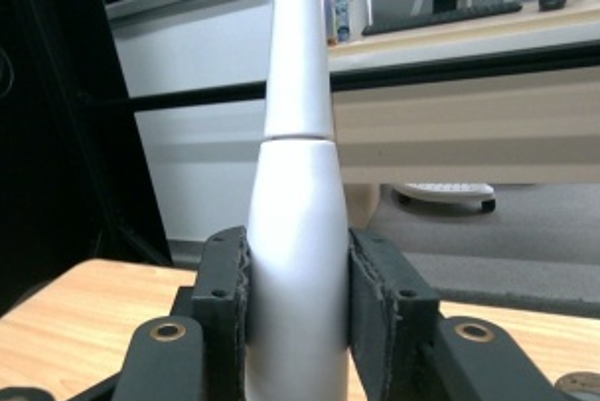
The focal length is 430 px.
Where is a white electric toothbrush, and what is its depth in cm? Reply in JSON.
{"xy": [297, 226], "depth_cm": 9.4}
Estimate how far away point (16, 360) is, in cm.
40.7
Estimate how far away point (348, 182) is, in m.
1.348
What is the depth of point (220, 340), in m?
0.077
